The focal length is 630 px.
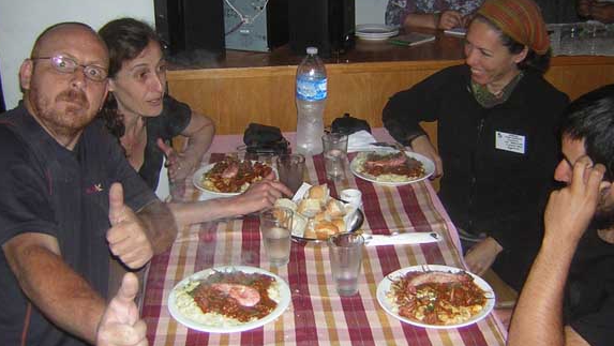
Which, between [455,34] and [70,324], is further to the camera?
[455,34]

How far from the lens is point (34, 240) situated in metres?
1.42

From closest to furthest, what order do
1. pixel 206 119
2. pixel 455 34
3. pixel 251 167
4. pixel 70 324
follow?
pixel 70 324 → pixel 251 167 → pixel 206 119 → pixel 455 34

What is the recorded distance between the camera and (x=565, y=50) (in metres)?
3.18

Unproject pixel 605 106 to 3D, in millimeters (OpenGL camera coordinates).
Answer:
(682, 152, -1446)

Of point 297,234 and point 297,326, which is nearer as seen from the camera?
point 297,326

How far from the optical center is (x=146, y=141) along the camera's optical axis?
8.31 ft

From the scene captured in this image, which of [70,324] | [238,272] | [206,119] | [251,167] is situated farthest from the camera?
[206,119]

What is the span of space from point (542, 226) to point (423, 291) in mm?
1063

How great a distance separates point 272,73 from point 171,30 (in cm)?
50

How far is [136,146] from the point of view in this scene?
2489 millimetres

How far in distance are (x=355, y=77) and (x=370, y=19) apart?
103 inches

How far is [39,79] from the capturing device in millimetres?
1632

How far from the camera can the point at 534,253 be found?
7.75 ft

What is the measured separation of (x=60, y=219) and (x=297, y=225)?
0.65 metres

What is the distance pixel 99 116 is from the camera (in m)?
2.29

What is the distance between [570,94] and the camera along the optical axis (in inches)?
127

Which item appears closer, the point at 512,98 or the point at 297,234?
the point at 297,234

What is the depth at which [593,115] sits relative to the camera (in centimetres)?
146

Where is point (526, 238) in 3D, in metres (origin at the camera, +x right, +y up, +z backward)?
(0.84, -0.25, -2.42)

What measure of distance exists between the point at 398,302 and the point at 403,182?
0.73 meters

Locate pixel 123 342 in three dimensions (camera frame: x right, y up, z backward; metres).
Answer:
(-0.31, -0.29, -1.08)

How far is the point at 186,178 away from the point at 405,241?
2.92 ft
